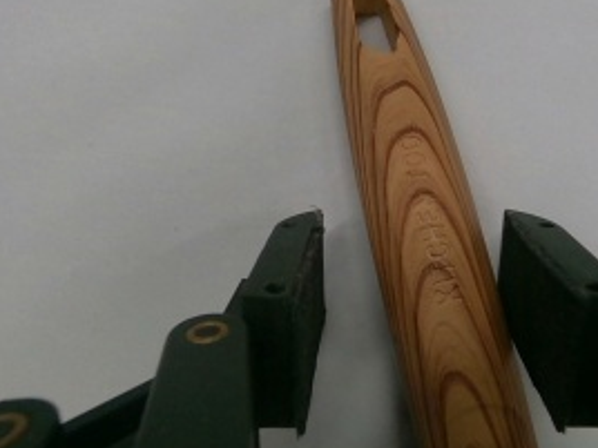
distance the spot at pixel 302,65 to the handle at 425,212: 2 in.
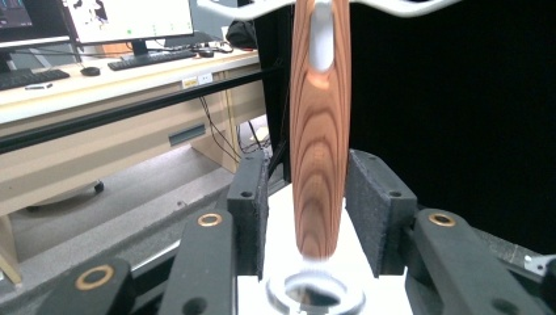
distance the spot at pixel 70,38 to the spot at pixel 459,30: 64 in.
